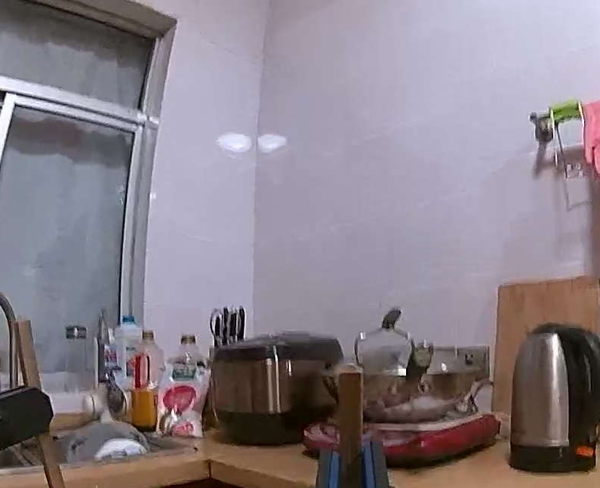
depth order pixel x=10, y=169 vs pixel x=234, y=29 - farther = Pixel x=234, y=29
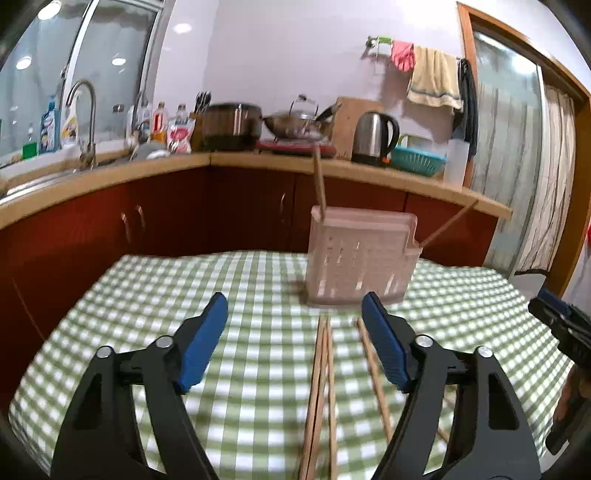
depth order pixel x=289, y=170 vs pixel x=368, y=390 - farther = Pixel x=289, y=170
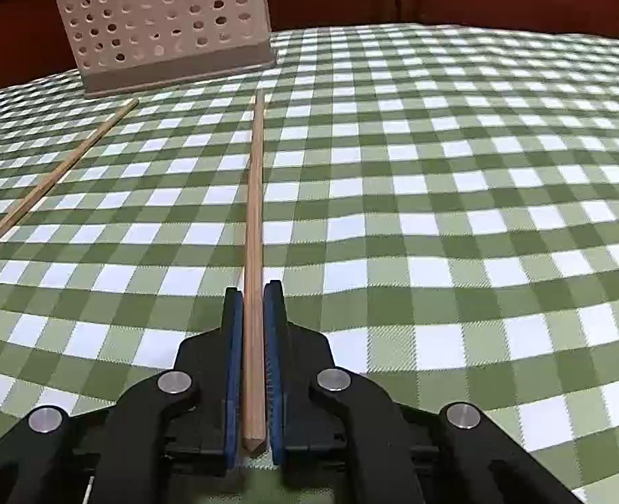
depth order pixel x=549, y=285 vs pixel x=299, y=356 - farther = Pixel x=549, y=285
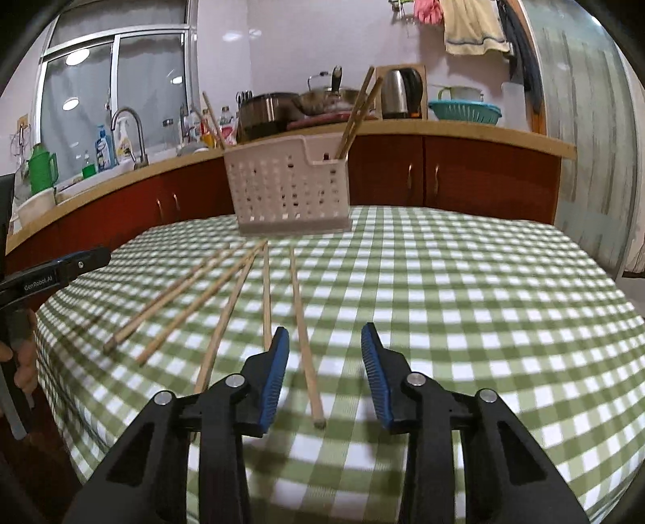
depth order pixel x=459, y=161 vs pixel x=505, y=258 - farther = Pixel x=459, y=161
